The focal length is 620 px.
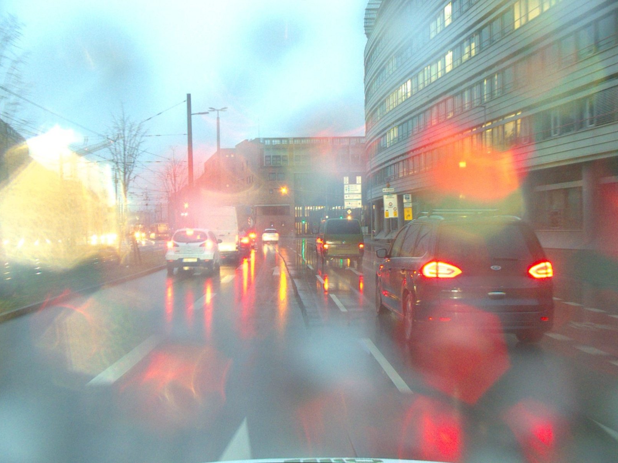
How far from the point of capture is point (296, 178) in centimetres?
7936

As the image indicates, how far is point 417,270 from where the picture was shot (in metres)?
7.61

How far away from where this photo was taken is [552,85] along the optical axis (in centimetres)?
3531

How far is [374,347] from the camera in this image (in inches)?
322

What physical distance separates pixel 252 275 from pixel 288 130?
3079cm

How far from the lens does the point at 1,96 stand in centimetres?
1303

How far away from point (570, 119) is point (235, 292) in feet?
69.1

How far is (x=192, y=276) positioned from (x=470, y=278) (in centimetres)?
1557

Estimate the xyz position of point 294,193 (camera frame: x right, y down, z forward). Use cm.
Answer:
(-183, -463, 7964)

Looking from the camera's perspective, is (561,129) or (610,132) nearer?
(610,132)

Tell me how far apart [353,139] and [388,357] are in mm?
72467

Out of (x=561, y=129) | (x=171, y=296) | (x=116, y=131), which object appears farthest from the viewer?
(x=561, y=129)

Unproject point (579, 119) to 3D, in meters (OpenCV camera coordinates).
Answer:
(15.18, -6.01, 35.12)

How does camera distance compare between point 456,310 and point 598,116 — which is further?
point 598,116

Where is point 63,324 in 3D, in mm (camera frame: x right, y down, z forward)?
(-3984, 1432, 10057)

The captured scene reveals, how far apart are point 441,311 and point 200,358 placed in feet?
9.65

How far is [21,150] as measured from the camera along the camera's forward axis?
1309cm

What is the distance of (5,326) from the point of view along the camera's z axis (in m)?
9.82

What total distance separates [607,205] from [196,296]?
2105 centimetres

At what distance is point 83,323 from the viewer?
10.3 meters

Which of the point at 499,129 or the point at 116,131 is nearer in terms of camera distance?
the point at 116,131

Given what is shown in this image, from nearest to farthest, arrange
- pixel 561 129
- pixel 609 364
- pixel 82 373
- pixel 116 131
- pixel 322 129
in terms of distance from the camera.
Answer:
pixel 82 373
pixel 609 364
pixel 116 131
pixel 561 129
pixel 322 129

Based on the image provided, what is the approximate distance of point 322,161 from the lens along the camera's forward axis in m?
79.3
